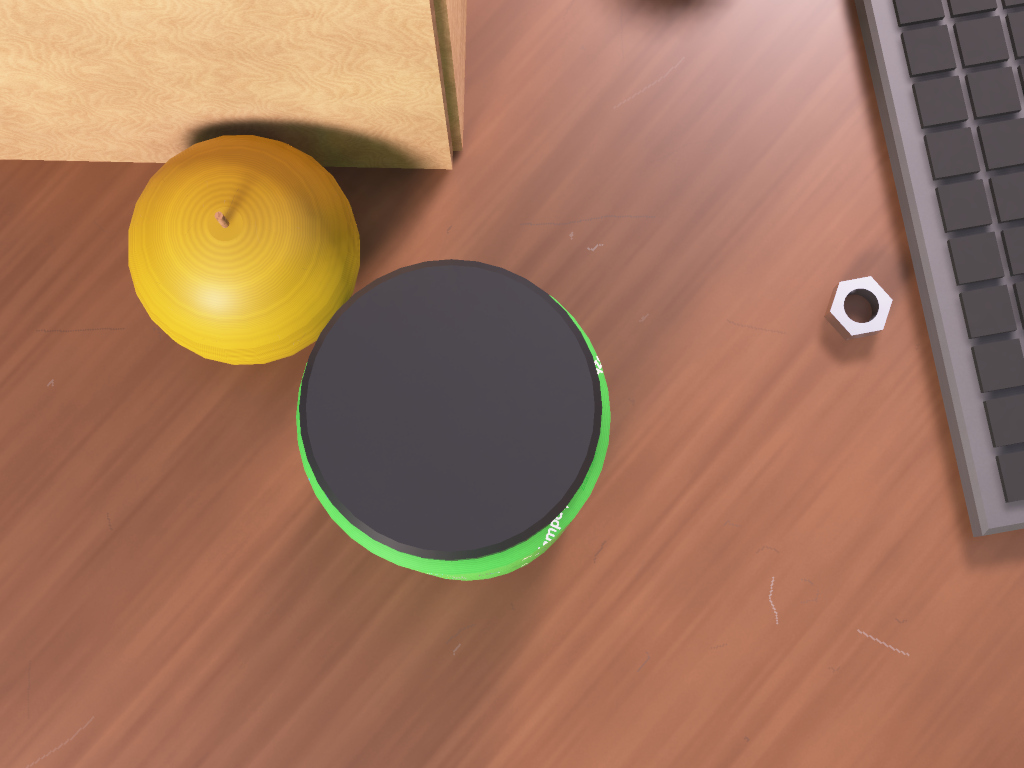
Question: Range to the spot at pixel (468,572)?
Answer: Approximately 38.0 cm.

Question: What distance is there between the nut located at (869,293) and the spot at pixel (468,572)?
Answer: roughly 20.8 cm

Question: How far is the jar located at (453,419) from where the picture was taken?
Answer: Around 36.6 cm.

Question: If you stretched a string from the jar located at (453,419) straight to the spot at pixel (944,99), how long would it be?
Answer: Estimated: 24.8 cm.

Question: At what distance from the camera does the nut located at (869,293) appear?
Answer: Depth: 51.6 cm.

Question: Hey, which is nearer the camera, the spot at pixel (440,395) or the spot at pixel (944,99)?
Answer: The closer one is the spot at pixel (440,395).

Question: Is the spot at pixel (579,517) more than 100 cm from where the picture was taken?
Answer: No.

Question: What distance is the spot at pixel (134,581) from the camera at?
Answer: Approximately 50.9 cm.

